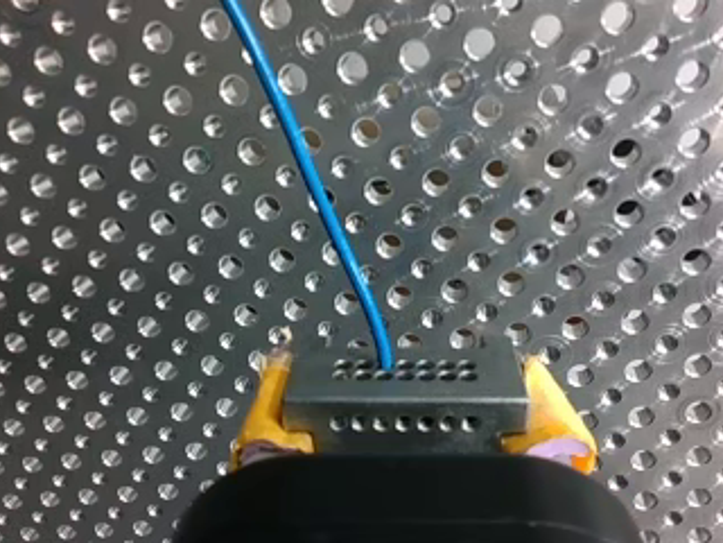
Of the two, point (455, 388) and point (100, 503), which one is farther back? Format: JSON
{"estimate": "point (100, 503)"}
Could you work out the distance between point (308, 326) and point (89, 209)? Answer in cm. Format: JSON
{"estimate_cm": 9.0}
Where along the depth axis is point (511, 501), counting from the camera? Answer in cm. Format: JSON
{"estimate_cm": 7.3}
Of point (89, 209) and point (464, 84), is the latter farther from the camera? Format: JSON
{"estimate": false}
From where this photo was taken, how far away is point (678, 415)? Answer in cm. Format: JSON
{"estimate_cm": 24.6}
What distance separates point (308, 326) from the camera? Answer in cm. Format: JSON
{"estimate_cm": 25.8}
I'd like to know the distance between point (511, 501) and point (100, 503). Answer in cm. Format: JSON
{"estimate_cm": 28.7}
